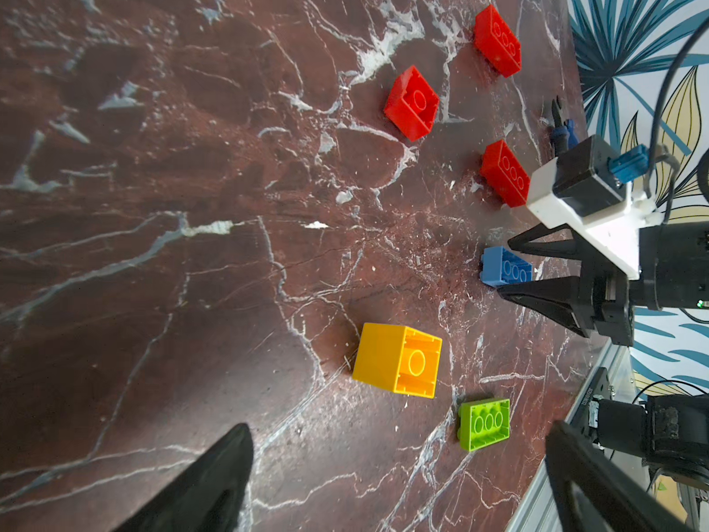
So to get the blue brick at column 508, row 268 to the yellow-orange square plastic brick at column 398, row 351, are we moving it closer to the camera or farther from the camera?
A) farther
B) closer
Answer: B
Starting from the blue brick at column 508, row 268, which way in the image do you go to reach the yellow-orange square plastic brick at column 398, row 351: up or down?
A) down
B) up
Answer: A
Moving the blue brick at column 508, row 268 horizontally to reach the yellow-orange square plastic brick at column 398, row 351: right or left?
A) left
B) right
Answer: A
